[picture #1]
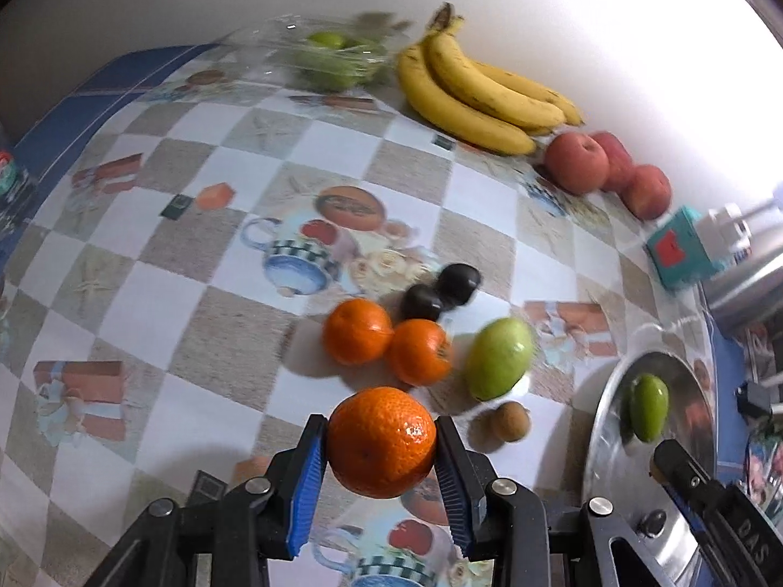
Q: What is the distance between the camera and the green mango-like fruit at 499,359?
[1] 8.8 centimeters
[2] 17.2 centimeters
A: 2
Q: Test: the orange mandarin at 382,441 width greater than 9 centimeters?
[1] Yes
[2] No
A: 2
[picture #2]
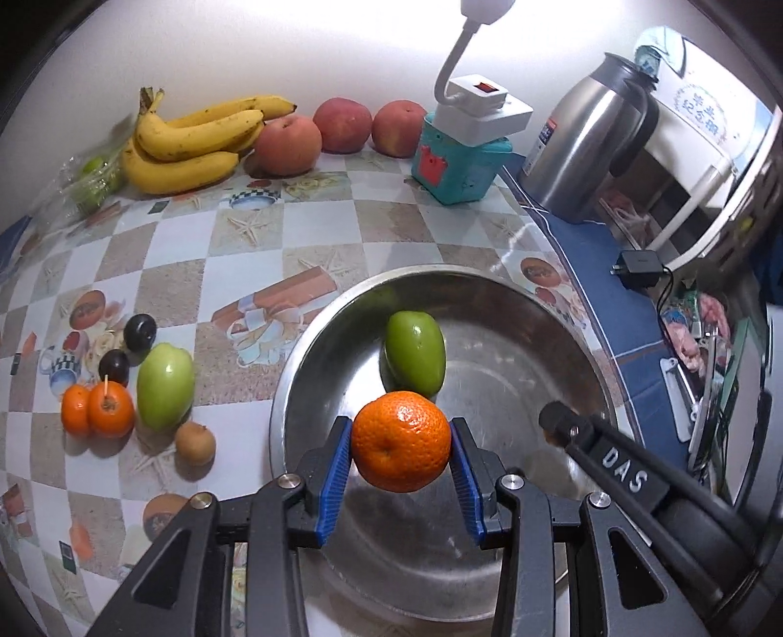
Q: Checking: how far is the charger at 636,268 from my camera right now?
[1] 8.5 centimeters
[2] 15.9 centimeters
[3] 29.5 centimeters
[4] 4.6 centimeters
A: 3
